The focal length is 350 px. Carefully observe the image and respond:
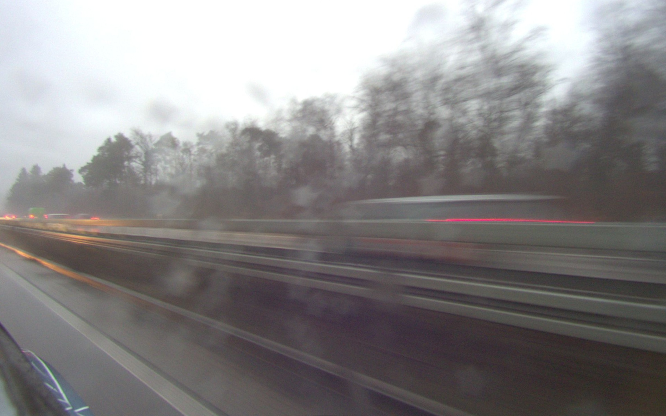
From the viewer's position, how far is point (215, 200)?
59735mm

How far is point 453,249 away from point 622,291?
138 cm

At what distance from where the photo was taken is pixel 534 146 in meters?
27.9

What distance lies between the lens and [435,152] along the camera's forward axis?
2817 centimetres

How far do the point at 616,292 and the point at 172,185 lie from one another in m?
76.2

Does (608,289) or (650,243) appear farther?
(608,289)

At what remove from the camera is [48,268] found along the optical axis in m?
10.1

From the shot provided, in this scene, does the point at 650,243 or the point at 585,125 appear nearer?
the point at 650,243

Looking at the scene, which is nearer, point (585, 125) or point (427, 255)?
point (427, 255)

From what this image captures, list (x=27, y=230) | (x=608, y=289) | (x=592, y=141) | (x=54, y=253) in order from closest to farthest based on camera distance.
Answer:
(x=608, y=289), (x=54, y=253), (x=27, y=230), (x=592, y=141)

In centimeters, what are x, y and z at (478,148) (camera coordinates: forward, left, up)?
(2833, -1232, 461)

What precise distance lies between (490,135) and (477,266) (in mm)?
29557

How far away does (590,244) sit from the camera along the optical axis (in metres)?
2.62

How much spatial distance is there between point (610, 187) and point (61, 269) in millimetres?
12001

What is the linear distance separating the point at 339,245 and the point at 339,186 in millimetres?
700

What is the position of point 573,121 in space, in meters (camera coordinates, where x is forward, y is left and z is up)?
(24.62, -17.49, 5.91)

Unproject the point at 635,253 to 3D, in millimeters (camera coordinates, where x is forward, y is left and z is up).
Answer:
(2458, -2184, -321)

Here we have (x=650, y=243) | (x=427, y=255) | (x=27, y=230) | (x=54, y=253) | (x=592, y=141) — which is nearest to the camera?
(x=650, y=243)

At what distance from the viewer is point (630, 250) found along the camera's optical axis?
2.48m

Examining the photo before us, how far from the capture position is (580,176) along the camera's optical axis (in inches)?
210

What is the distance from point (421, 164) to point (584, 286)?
30005 millimetres

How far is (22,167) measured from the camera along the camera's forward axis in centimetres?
393

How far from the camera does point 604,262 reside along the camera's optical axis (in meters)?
2.65
